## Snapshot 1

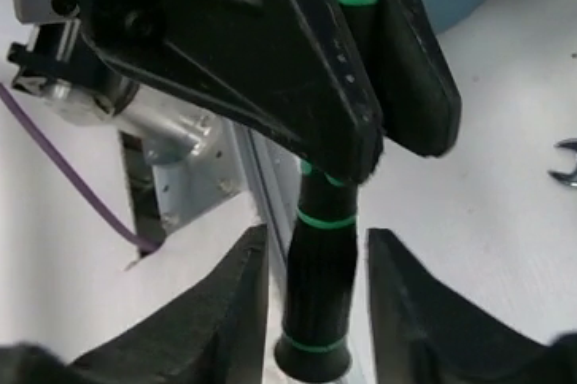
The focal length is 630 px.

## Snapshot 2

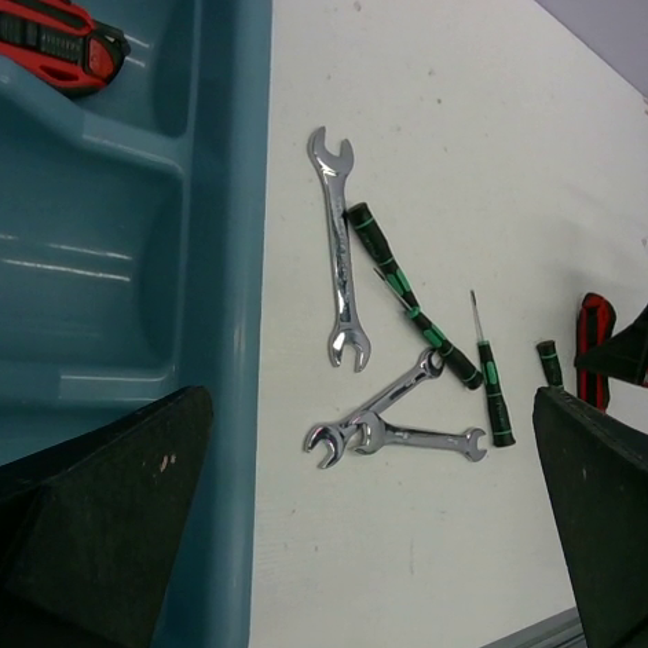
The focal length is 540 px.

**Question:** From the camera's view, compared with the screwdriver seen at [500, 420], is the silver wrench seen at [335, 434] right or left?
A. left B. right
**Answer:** A

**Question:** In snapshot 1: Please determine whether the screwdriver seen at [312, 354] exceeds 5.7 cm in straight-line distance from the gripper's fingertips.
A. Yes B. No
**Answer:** B

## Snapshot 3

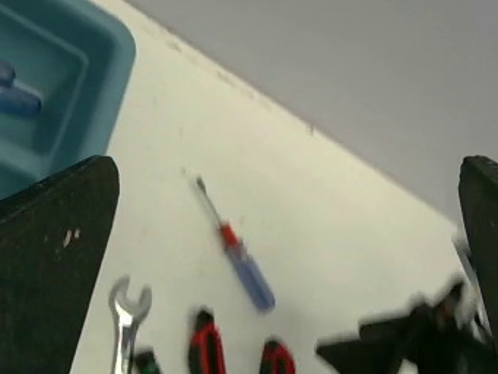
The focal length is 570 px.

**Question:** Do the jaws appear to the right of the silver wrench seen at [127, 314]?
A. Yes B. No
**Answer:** A

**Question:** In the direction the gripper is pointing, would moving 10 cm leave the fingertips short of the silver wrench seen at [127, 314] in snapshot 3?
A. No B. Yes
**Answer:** A

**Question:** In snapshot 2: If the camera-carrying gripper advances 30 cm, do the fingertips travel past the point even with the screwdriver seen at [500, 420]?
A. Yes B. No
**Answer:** A

